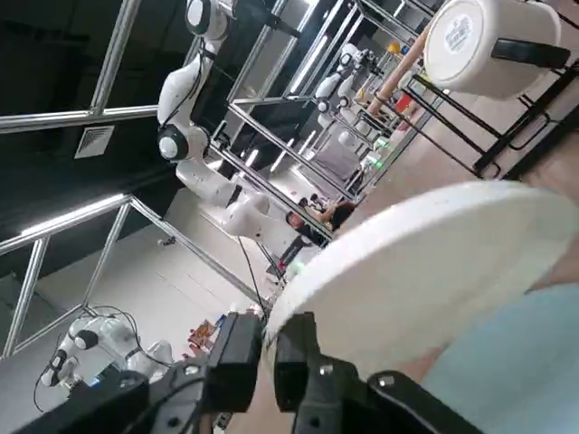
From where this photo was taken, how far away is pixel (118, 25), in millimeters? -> 1299
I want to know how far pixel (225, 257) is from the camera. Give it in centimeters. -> 658.6
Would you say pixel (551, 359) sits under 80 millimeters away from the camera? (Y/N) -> N
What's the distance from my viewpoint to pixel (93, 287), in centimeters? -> 256.2
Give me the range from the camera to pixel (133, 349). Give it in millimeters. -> 1661
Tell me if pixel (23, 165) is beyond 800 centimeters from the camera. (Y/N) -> N
